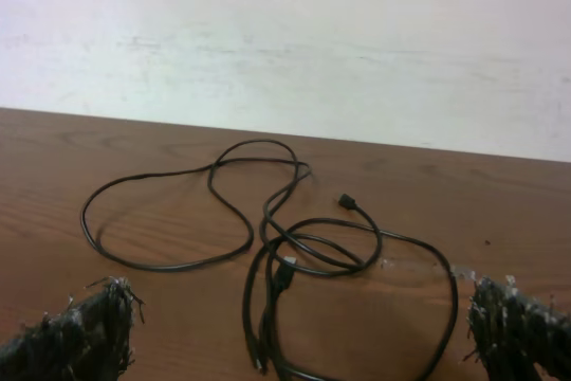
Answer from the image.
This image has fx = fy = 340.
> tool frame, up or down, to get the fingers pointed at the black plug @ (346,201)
down
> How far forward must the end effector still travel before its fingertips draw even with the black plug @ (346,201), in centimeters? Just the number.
31.2
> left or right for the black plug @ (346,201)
right
